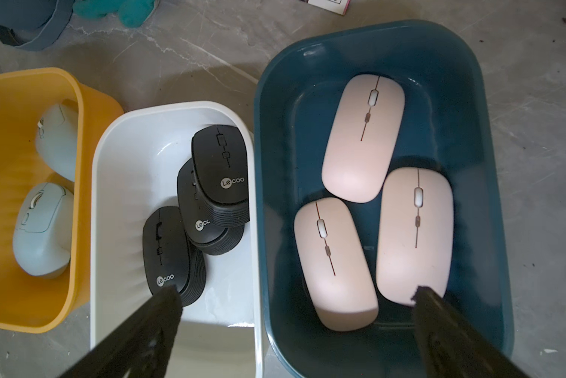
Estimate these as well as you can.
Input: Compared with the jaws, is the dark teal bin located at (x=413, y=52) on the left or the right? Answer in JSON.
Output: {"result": "right"}
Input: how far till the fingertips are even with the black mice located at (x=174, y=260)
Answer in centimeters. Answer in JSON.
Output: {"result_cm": 12}
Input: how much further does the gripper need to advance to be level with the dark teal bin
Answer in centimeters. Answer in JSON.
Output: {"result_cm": 16}
